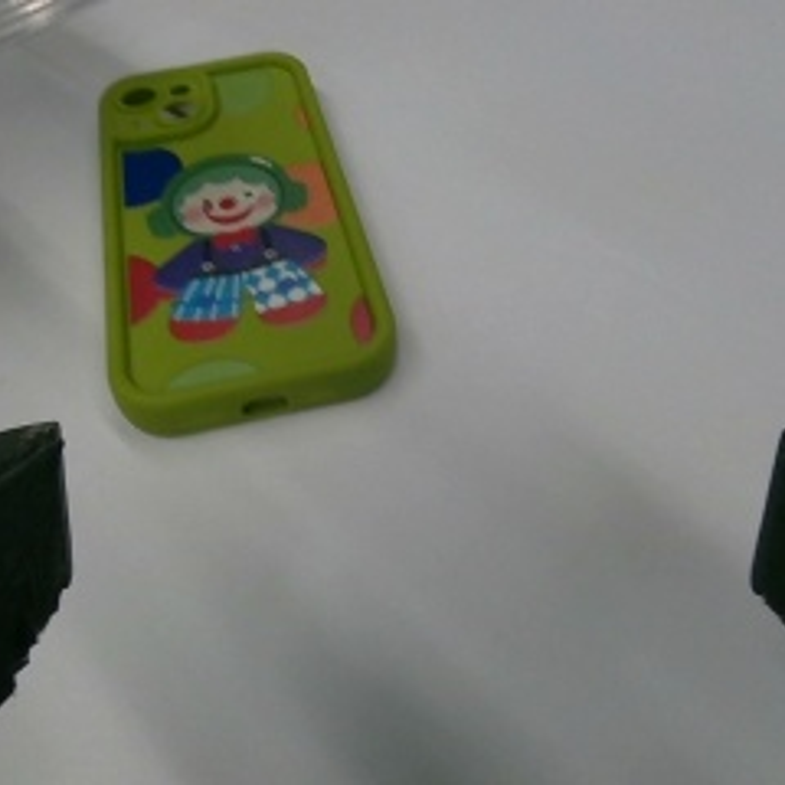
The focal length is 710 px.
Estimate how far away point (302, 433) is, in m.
0.182
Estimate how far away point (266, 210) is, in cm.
21.4
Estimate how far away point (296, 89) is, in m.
0.250
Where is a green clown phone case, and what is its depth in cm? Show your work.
Pixel: (250, 318)
Edge pixels: (106, 265), (359, 212)
Size in the image = sqrt((359 - 106)**2 + (265 - 212)**2) = 258 px
True size ~ 7.5 cm
Distance = focal length * true size / size in the image = 710 * 7.5 / 258 = 20.6 cm
